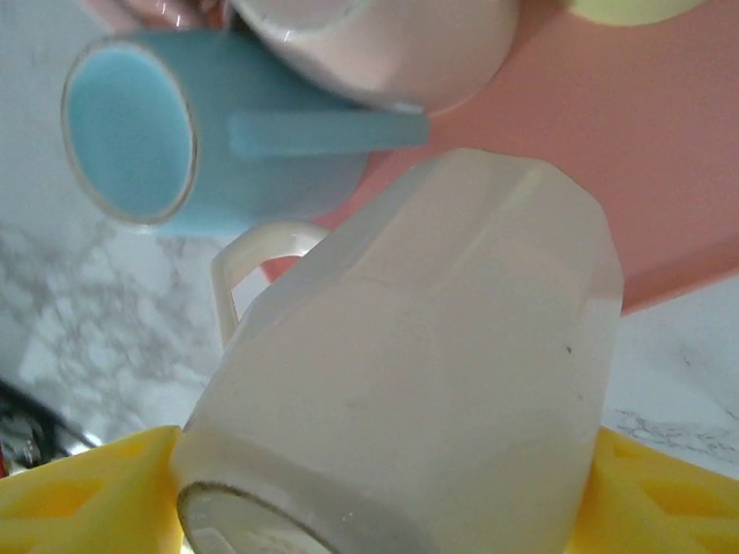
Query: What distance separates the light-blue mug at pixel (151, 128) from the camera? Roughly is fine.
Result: 14 centimetres
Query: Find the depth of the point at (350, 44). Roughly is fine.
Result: 11 centimetres
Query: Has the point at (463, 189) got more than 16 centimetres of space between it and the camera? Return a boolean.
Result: False
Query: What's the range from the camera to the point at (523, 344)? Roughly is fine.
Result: 7 centimetres
